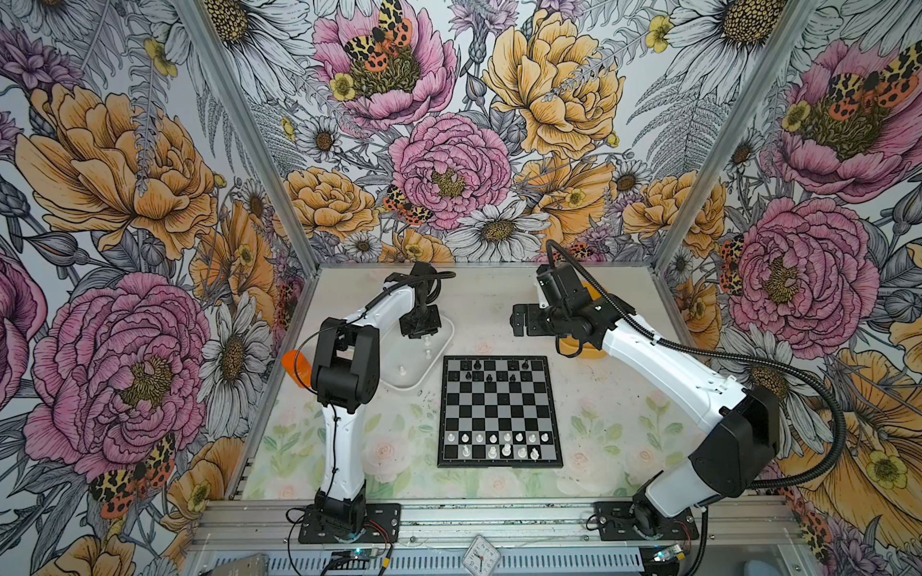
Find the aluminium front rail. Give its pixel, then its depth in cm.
(544, 523), 76.6 cm
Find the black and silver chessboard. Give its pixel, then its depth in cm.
(505, 416), 88.8 cm
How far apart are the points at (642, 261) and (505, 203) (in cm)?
56.3
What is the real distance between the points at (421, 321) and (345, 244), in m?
0.515
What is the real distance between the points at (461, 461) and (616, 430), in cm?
38.2
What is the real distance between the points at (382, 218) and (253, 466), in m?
0.742
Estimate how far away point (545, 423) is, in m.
0.881
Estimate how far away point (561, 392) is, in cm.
94.6
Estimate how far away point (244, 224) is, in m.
0.915
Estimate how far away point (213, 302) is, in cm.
80.8
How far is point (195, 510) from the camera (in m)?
0.742
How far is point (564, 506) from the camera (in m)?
0.786
